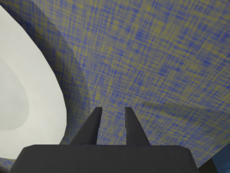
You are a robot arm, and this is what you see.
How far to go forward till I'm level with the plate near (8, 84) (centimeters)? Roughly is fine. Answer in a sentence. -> The along-axis distance from the fingertips to the plate near (8, 84) works out to 4cm.
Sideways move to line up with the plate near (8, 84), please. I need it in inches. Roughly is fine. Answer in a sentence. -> The left-right offset of the plate near (8, 84) with respect to the end effector is 5in left.
